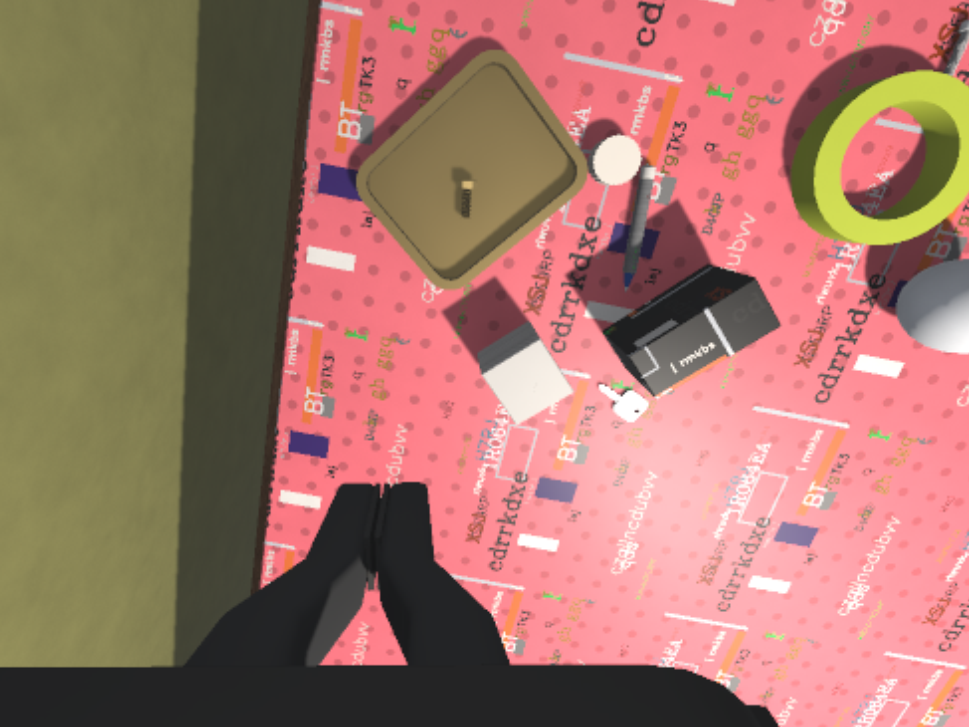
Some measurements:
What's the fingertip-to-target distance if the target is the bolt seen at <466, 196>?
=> 27.6 cm.
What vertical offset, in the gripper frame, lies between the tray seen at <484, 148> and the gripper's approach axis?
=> 11.1 cm up.
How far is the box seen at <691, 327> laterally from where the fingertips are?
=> 18.4 cm to the right.
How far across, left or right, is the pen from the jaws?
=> 16.1 cm to the right.
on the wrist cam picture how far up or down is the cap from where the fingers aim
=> 10.1 cm up.
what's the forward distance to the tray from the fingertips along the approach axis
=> 27.2 cm.
